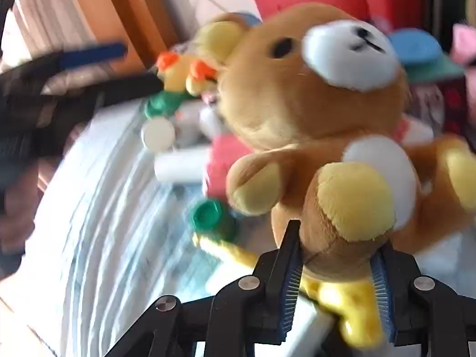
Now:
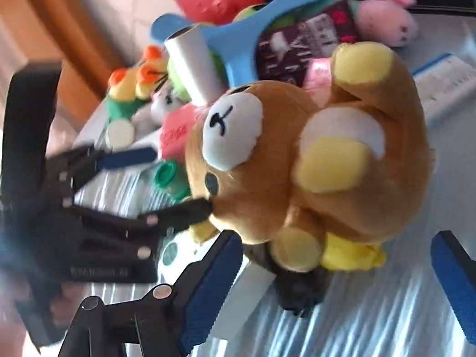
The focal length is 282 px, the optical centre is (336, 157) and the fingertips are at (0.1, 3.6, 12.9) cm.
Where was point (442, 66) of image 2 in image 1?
out of view
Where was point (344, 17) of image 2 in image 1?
[458, 102]
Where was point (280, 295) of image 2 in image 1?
out of view
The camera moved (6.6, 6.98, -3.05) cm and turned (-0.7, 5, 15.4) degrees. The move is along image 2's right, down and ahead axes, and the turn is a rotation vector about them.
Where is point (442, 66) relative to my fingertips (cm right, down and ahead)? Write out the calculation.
Match in image 1: out of view, so can't triangulate
Estimated depth ~ 28.9 cm
Right of the camera ~ 11.8 cm
Down from the camera ~ -10.1 cm
Offset = (right, down, depth) - fingertips = (11.8, -10.1, 28.9) - (0.1, 3.6, 12.9) = (11.7, -13.7, 16.0) cm
Is that point where the fingertips would close? no
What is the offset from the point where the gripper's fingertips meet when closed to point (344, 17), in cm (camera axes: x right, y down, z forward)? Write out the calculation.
Match in image 1: (458, 102)
Lens distortion: too large to triangulate
Estimated depth ~ 29.7 cm
Right of the camera ~ 0.8 cm
Down from the camera ~ -16.0 cm
Offset = (right, down, depth) - fingertips = (0.8, -16.0, 29.7) - (0.1, 3.6, 12.9) = (0.7, -19.6, 16.8) cm
Is that point where the fingertips would close? no
